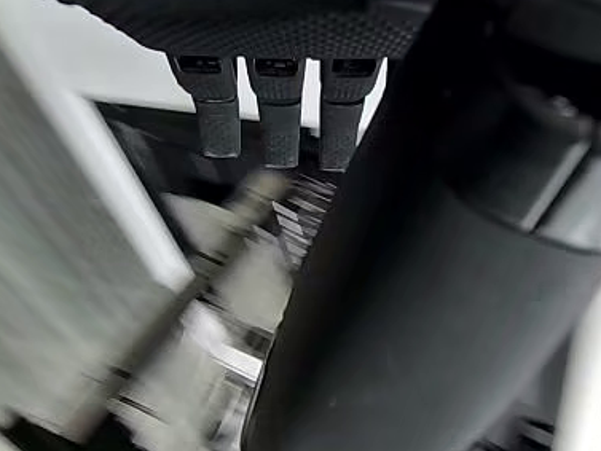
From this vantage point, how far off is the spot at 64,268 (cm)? Around 81.0 centimetres.
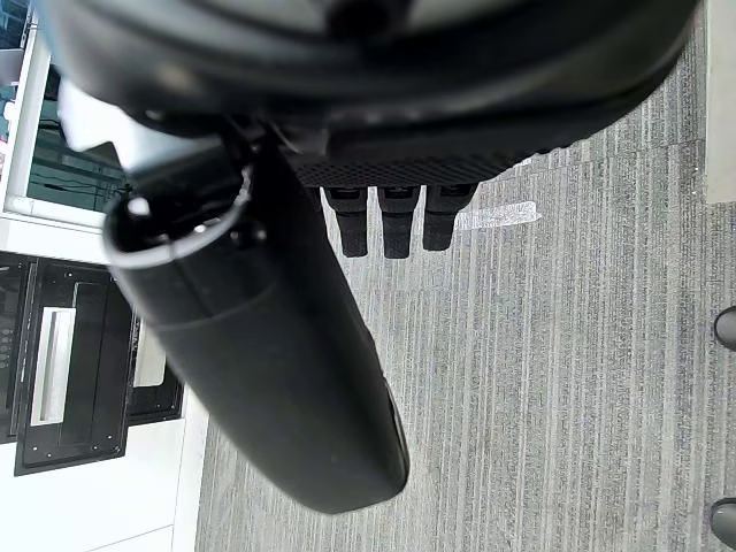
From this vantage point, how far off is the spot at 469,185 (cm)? Around 11.3 centimetres.
